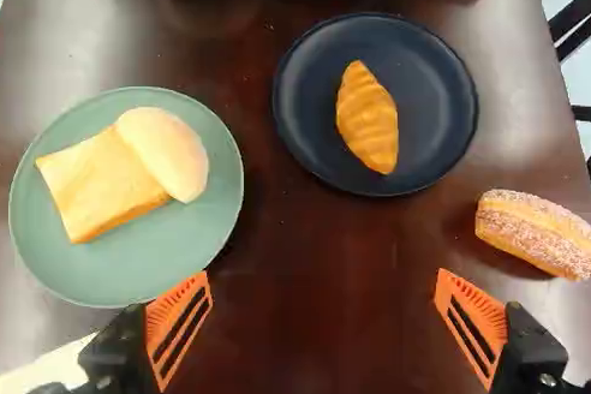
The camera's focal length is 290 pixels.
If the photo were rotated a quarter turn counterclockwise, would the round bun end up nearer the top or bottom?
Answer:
bottom
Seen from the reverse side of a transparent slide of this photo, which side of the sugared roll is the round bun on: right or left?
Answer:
right
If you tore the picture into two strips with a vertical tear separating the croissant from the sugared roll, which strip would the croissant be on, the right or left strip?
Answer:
left
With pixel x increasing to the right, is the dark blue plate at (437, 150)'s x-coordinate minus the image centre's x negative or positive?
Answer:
positive
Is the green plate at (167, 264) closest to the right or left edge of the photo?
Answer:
left
